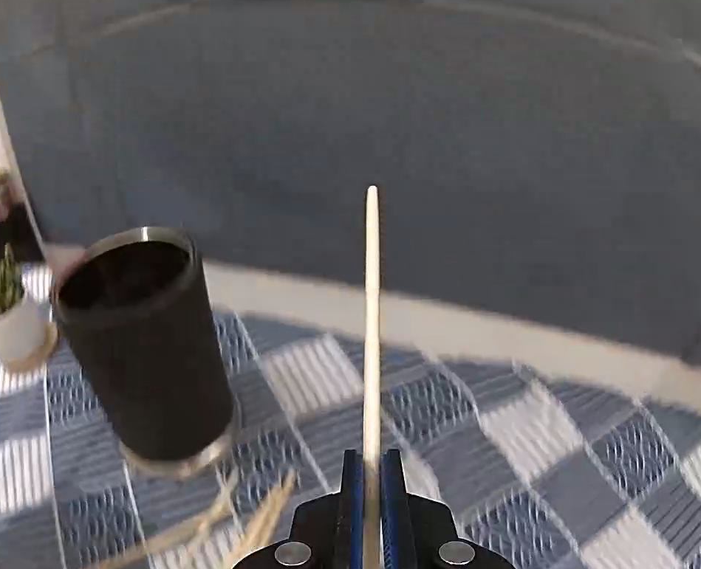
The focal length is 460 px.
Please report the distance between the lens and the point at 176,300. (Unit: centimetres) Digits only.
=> 25.2
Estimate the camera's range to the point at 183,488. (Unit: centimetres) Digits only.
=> 31.4
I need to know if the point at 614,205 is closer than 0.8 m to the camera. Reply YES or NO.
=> YES
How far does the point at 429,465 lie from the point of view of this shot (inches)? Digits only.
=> 13.3
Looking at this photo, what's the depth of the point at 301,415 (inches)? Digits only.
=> 14.8
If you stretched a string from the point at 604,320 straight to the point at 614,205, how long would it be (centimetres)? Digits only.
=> 13.5
